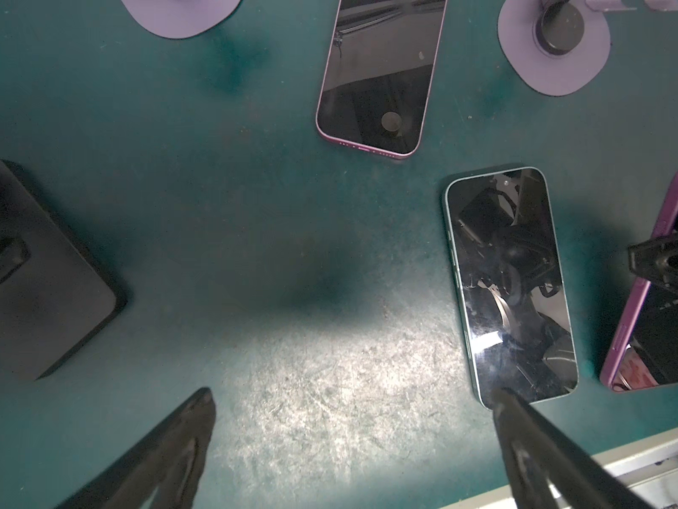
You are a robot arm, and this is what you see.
does the camera sit more than 10 centimetres from the point at x=225, y=75
(Y/N)
Y
Along the viewing direction, how far away is the point at x=256, y=222? In cm, please. Leave out the unit.
19.1
Need depth of the point at x=535, y=282 from the camera. In cm, please. Leave out the unit.
18.8
What depth would a depth sensor at the camera report for the point at x=86, y=43? In cm, please. Leave out the unit.
19.0
What distance is there between the point at x=225, y=75 and the point at x=648, y=392? In cm, please. Leave out the unit.
36.2
